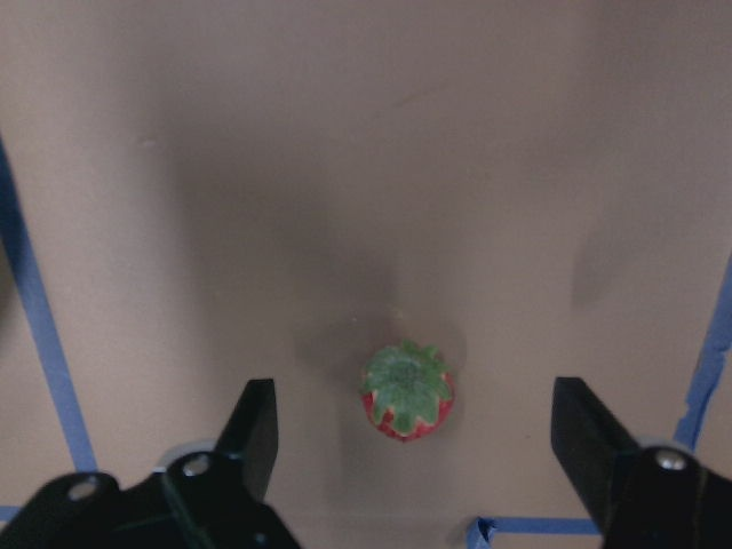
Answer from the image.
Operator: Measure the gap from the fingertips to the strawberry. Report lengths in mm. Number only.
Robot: 11
